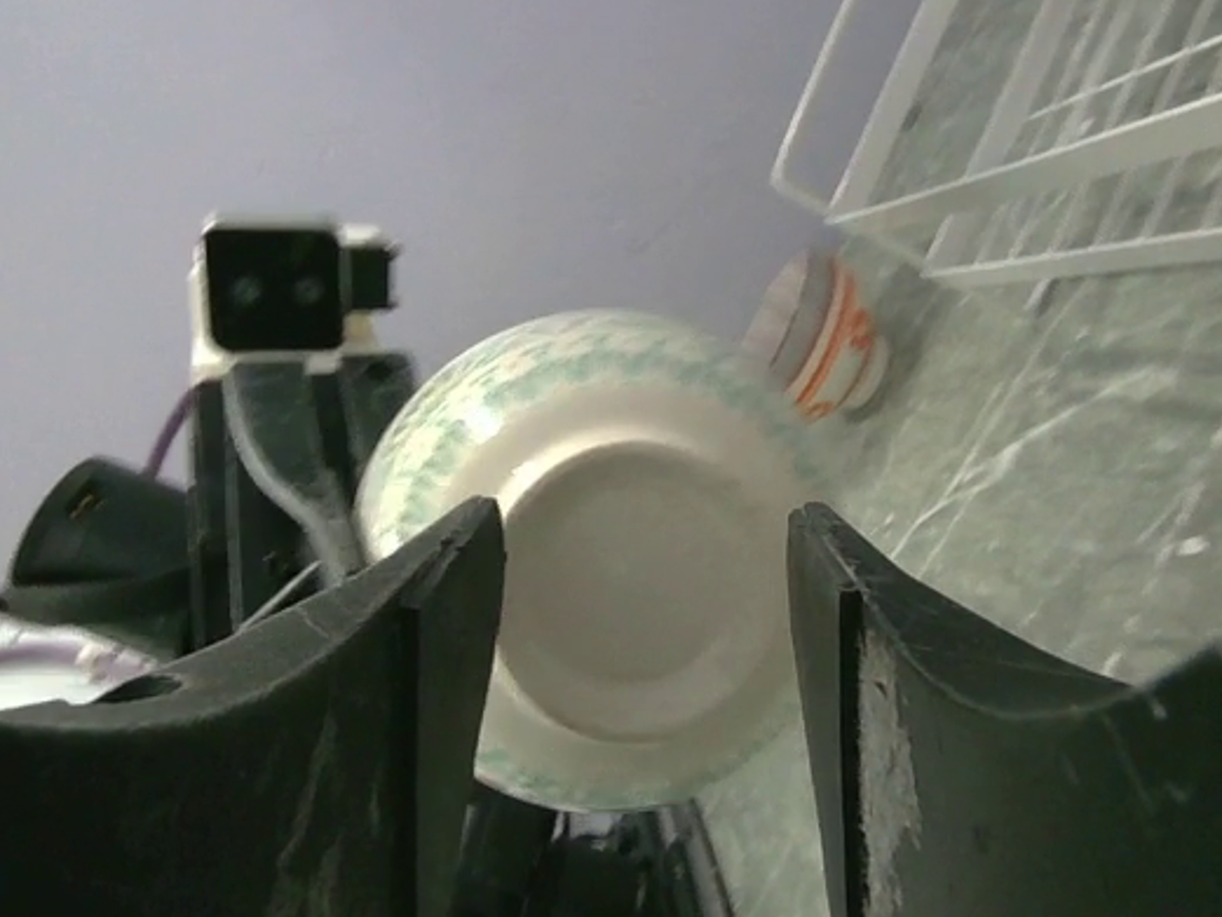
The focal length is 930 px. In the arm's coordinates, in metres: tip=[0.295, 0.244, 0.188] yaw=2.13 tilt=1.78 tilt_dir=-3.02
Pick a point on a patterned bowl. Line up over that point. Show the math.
Patterned bowl: pixel (643, 463)
Where the gripper would land: right of the image
Gap right in the image ≈ -0.001 m
Gap up in the image ≈ 0.014 m
Image right, in the arm's axes = (cos(yaw), sin(yaw)) = (cos(2.13), sin(2.13)) = (-0.531, 0.848)
Image up, in the arm's axes = (-sin(yaw), cos(yaw)) = (-0.848, -0.531)
Move = gap right × image right + gap up × image up = -0.001 × (-0.531, 0.848) + 0.014 × (-0.848, -0.531) = (-0.011, -0.008) m
Goal = tip + move = (0.295, 0.244) + (-0.011, -0.008) = (0.284, 0.236) m
Distance to move = √((-0.011)² + (-0.008)²) = 0.014 m
Already lined up (within 0.02 m)? 0.014 < 0.02, so yes
